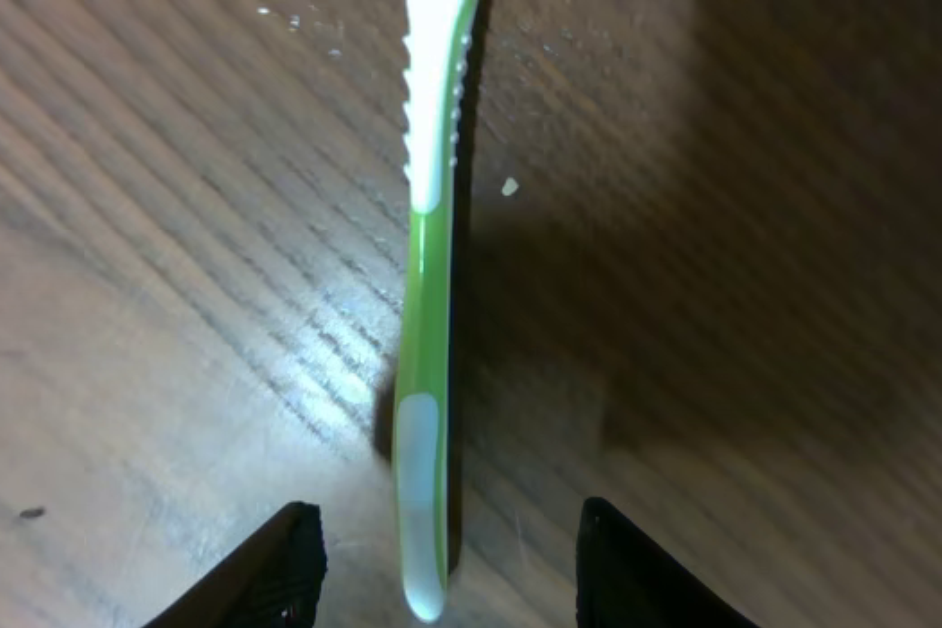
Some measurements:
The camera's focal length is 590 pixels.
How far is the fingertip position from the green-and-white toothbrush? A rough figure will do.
Distance is 8 cm.

